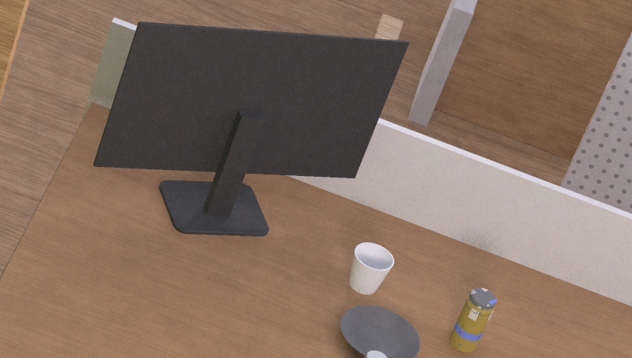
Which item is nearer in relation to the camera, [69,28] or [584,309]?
[584,309]

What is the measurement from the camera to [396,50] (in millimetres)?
5048

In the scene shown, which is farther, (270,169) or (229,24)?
(229,24)

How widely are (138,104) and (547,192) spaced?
0.951m

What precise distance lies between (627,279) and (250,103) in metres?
0.970

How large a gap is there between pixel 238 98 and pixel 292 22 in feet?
7.038

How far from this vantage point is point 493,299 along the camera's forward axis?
501.8cm

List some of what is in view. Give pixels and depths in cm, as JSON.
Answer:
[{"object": "plate", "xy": [379, 332], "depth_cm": 503.9}, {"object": "monitor", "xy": [244, 113], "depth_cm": 501.8}]

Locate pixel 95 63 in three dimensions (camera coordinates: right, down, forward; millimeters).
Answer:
(-609, -319, 6654)

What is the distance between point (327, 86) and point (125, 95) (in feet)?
1.444

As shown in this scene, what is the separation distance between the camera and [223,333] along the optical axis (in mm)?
4888

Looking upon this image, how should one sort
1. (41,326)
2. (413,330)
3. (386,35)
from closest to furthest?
(41,326)
(413,330)
(386,35)

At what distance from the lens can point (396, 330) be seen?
5054 millimetres

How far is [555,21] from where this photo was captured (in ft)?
22.157

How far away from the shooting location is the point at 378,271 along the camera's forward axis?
5075mm

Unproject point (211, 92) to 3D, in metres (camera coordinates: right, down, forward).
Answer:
(-0.216, -0.179, 4.970)

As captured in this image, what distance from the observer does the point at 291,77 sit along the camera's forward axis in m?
5.009

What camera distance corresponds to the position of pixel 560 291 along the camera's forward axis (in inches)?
210.67
